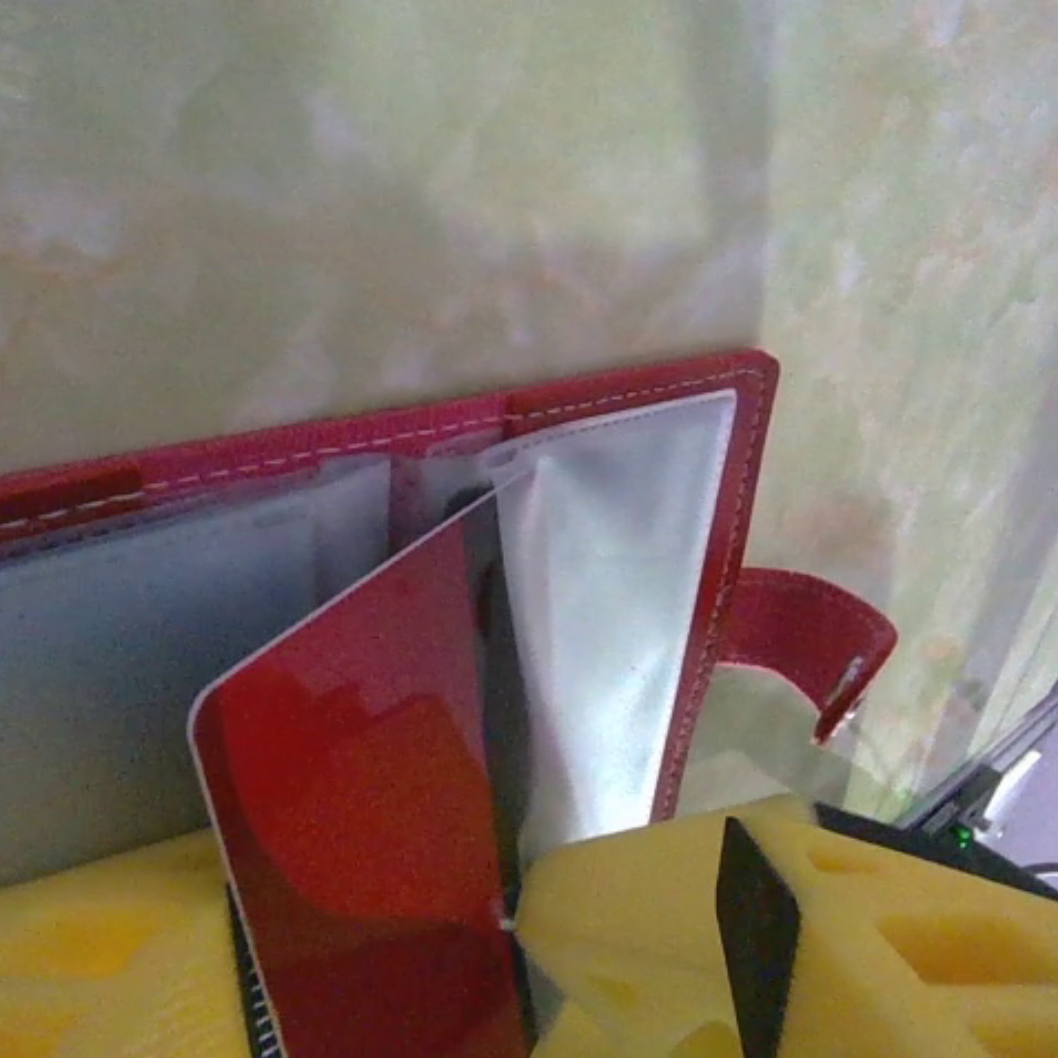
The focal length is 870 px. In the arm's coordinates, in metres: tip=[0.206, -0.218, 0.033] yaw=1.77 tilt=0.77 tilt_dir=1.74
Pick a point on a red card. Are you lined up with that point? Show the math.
Red card: at (360, 821)
Where the gripper would land if lowered straight down: (472, 770)
Offset right in the picture ≈ -0.017 m
Offset up in the picture ≈ 0.007 m, after correcting for the viewing angle (in raw pixels, the point is below the landing spot)
Picture right, in the arm's axes = (cos(yaw), sin(yaw)) = (cos(1.77), sin(1.77)) = (-0.198, 0.980)
Picture up, in the arm's axes = (-sin(yaw), cos(yaw)) = (-0.980, -0.198)
Move = offset right · picture right + offset up · picture up = -0.017 · (-0.198, 0.980) + 0.007 · (-0.980, -0.198) = (-0.003, -0.018) m
Goal = tip + move = (0.206, -0.218) + (-0.003, -0.018) = (0.203, -0.236) m
Length of the move = √((-0.003)² + (-0.018)²) = 0.018 m
Lined up (within 0.02 m)? 0.018 < 0.02, so yes
